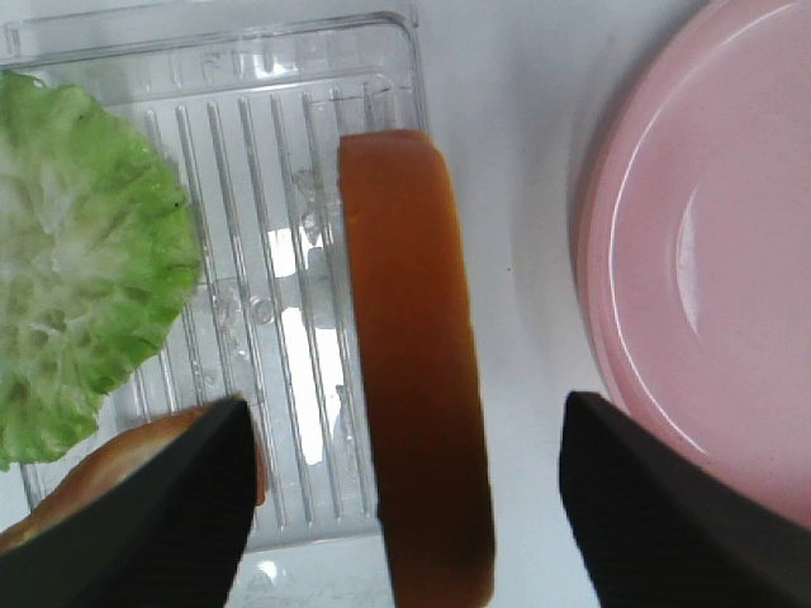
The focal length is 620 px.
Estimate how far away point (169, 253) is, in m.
0.223
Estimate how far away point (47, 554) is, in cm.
7.0
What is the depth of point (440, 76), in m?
0.224
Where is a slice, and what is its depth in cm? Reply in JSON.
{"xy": [412, 309], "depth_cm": 9.3}
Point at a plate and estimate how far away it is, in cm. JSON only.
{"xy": [693, 256], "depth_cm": 23.1}
